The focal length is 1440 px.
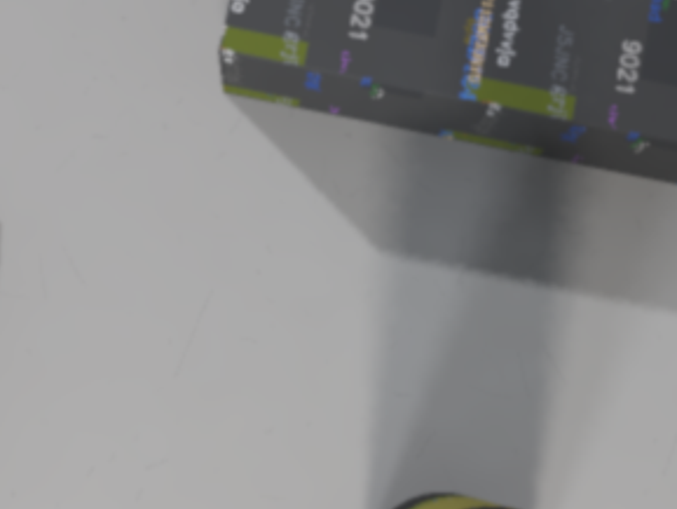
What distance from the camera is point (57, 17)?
551mm

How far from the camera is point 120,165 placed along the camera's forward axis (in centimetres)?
54.6

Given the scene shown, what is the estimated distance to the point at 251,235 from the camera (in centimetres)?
54.5

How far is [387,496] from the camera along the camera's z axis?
53.5cm

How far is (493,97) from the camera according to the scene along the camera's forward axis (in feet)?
1.62
